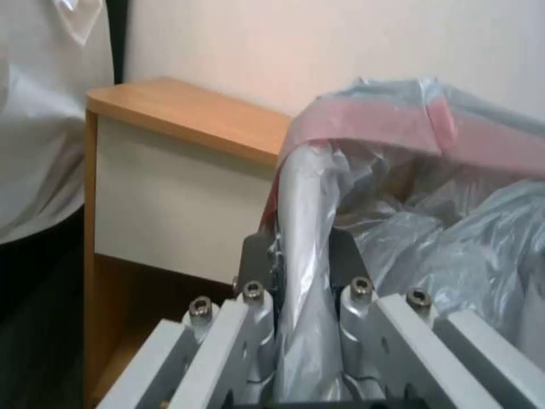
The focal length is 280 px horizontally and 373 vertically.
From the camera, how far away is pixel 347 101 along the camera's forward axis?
135 millimetres

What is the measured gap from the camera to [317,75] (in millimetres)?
636

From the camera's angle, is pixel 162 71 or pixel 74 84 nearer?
pixel 74 84

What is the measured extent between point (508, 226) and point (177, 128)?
1.051 ft

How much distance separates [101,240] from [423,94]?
399mm

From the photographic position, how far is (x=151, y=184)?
0.36 meters

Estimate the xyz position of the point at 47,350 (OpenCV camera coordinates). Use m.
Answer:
(-0.421, 0.199, 0.512)

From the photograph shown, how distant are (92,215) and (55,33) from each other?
18.0 centimetres

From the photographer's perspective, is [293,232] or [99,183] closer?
[293,232]

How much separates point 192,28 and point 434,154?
0.58 metres

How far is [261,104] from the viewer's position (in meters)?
0.65

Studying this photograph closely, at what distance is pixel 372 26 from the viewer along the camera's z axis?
0.61 m

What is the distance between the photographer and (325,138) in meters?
0.13

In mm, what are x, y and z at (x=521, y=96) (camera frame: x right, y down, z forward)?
(633, -214, 692)

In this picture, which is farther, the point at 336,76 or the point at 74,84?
the point at 336,76

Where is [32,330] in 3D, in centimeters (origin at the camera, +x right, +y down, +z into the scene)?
(-40.5, 15.4, 46.2)

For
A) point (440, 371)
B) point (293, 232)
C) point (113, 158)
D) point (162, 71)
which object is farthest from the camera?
point (162, 71)

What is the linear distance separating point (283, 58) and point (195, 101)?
244 mm

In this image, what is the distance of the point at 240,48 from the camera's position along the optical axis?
0.60 metres

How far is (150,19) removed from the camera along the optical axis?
0.57 meters

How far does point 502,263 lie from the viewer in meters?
0.15

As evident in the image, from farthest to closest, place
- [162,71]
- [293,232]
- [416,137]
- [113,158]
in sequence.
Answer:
[162,71] → [113,158] → [416,137] → [293,232]
